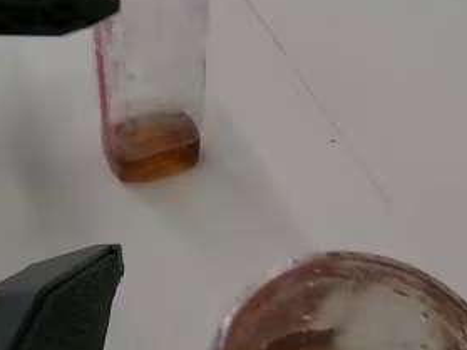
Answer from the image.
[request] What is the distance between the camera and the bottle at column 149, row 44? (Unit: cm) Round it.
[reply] 34 centimetres
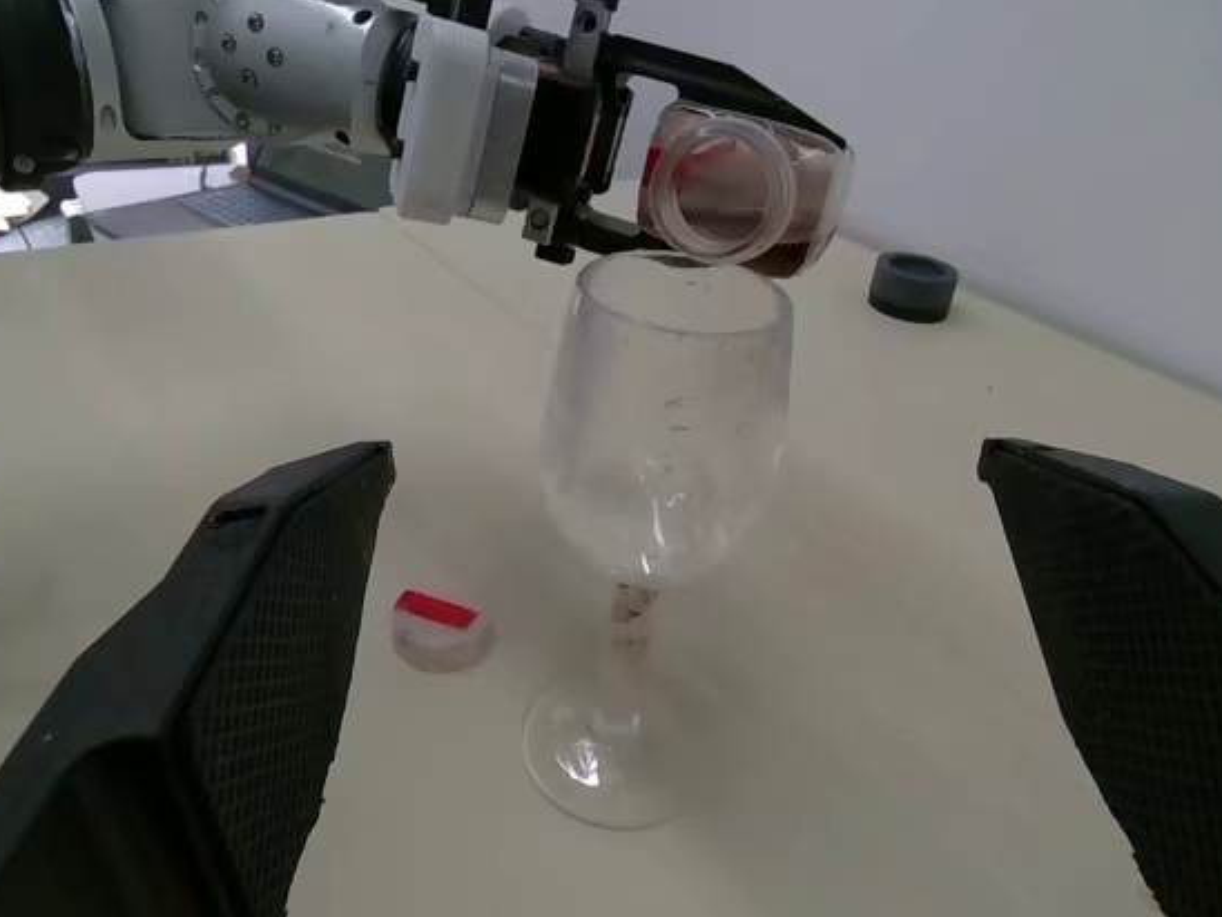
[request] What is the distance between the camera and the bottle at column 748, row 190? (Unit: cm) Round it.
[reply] 26 centimetres
